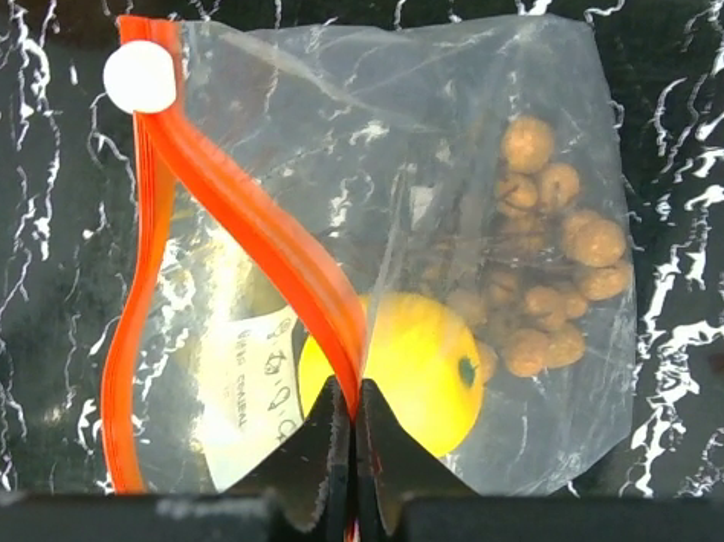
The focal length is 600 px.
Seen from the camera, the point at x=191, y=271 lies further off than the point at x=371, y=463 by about 284 mm.
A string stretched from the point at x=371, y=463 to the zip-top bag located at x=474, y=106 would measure 282 mm.
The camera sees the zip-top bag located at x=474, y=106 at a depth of 337 mm.
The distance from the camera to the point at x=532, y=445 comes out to 359 mm.
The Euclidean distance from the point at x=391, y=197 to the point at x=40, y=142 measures 222 mm.
